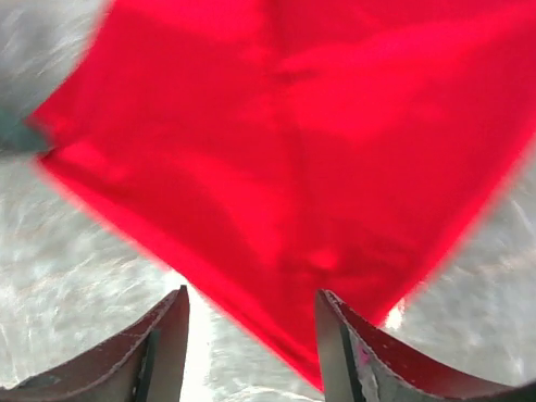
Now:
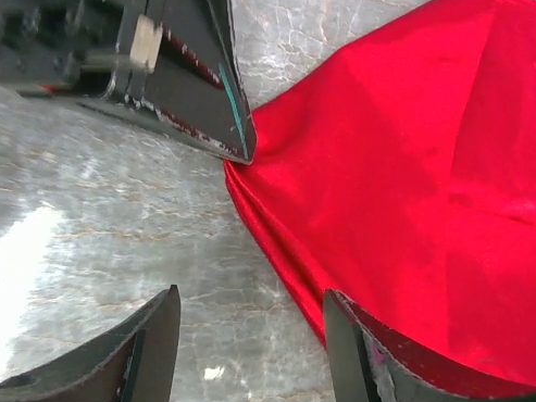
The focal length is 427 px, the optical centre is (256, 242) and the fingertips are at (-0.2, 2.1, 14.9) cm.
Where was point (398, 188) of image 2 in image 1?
[222, 96]
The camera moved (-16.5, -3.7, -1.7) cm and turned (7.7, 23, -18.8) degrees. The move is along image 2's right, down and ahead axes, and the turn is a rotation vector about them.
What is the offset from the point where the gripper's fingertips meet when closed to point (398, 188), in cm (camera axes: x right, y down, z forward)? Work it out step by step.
Same point in image 1: (222, 96)
Lens distortion: small
Without the rotation = (222, 96) rotated by (-7.7, -23, 18.8) degrees = (87, 114)
Disparity in x = 87 - 398 = -311 px
Pixels from centre = 87 - 256 = -169 px
Depth = (focal length * move right - pixels from centre * move ahead) / disparity = (427 * (-16.5) - (-169) * (-1.7)) / (-311) = (-7045.5 - 287.3) / (-311) = -7332.8 / (-311) = 23.6 cm
Right of the camera = (x - centre x) * depth / focal length = (398 - 256) * 23.6 / 427 = 7.8 cm
Down from the camera = (y - centre y) * depth / focal length = (188 - 242) * 23.6 / 427 = -3.0 cm
From the fingertips = (right, down, depth) - fingertips = (7.8, -3.0, 23.6) - (-0.2, 2.1, 14.9) = (8.0, -5.1, 8.7) cm
If I closed now, would that point be between the fingertips? no
